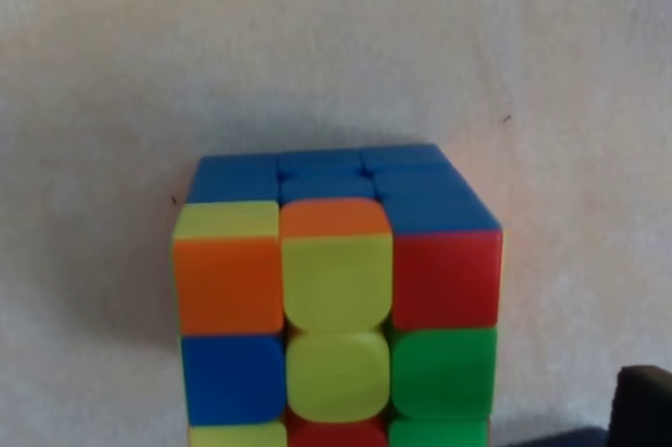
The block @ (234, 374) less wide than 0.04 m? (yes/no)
Yes
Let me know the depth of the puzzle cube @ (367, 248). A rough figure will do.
0.12 m
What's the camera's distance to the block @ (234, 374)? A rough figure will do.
0.13 m
